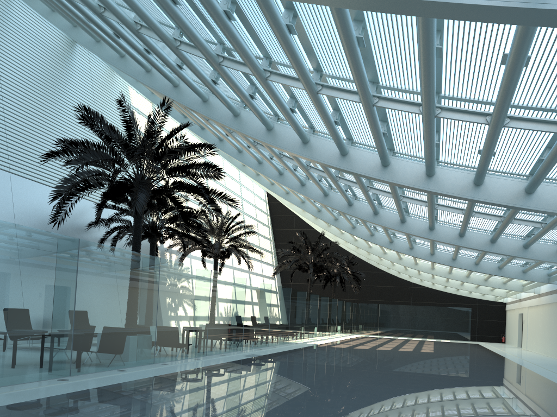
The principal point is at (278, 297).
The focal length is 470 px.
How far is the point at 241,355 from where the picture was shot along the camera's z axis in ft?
51.1

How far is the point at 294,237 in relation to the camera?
43.2 metres

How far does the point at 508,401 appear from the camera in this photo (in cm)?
909

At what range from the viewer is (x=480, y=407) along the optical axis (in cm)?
828

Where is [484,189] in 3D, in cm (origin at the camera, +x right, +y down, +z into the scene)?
(414, -216, 953)

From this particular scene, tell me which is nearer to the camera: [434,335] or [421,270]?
[421,270]

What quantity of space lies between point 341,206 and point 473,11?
41.6ft

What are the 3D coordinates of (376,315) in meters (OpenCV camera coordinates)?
(8.08, 1.59, 39.24)

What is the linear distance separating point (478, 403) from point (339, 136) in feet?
19.0

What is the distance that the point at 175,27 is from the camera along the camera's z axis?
8.51 m

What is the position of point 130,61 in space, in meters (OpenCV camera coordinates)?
(-3.85, -6.15, 12.37)

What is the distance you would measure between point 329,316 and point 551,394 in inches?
819

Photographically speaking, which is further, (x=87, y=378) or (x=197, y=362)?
(x=197, y=362)

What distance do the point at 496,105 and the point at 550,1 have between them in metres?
2.53

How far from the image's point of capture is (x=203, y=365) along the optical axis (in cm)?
1226

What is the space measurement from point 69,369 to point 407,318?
3282 cm

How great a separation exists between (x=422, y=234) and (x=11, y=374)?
41.3 feet

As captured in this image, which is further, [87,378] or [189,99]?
[189,99]

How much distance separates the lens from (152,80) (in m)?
12.1

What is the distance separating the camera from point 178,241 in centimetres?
2480

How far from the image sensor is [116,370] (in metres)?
10.3

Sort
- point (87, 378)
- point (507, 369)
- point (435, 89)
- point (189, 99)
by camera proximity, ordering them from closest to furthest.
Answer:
1. point (435, 89)
2. point (87, 378)
3. point (189, 99)
4. point (507, 369)

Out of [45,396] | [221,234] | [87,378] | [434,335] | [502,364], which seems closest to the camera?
[45,396]
